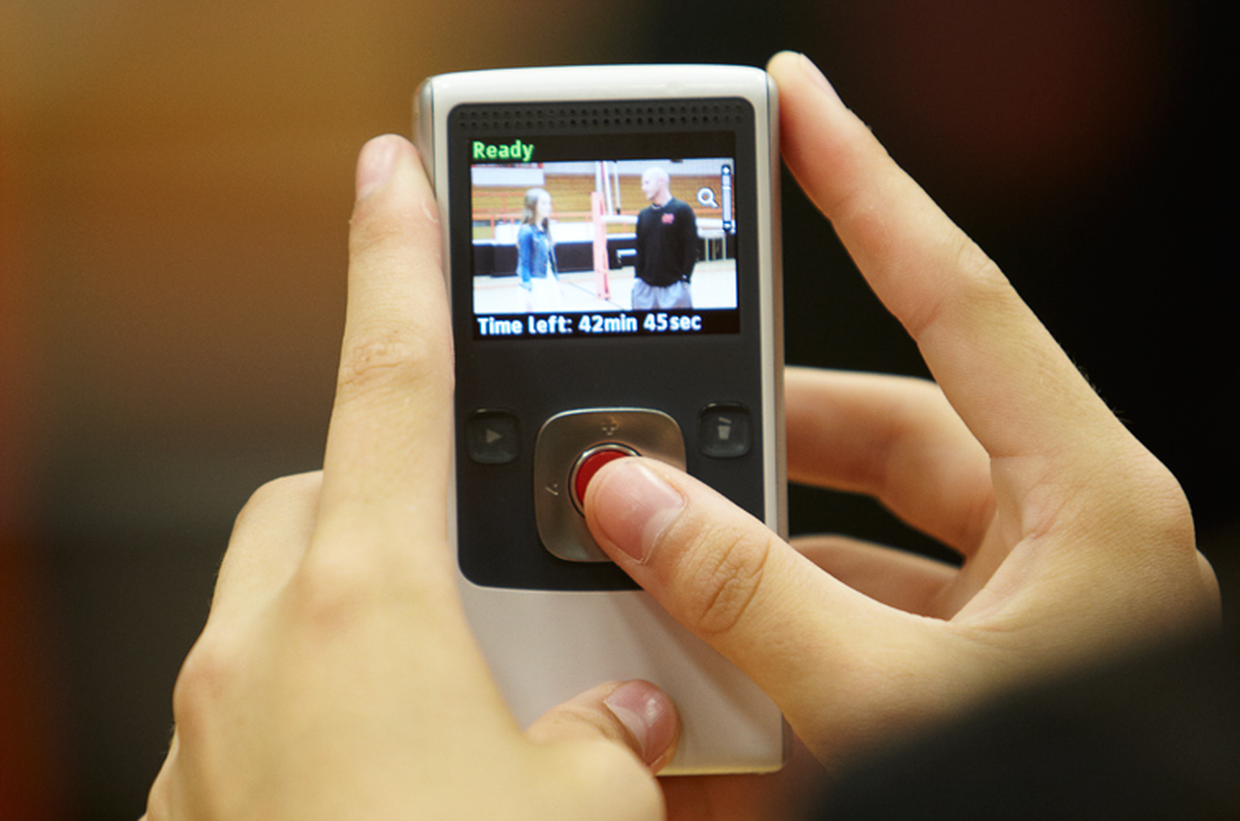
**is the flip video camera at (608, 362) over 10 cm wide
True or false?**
False.

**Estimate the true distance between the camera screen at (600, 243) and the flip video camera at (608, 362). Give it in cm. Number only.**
2

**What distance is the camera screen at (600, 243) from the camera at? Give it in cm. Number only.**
15

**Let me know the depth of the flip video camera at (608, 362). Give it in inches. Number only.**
6

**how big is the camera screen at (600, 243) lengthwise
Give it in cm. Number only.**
4

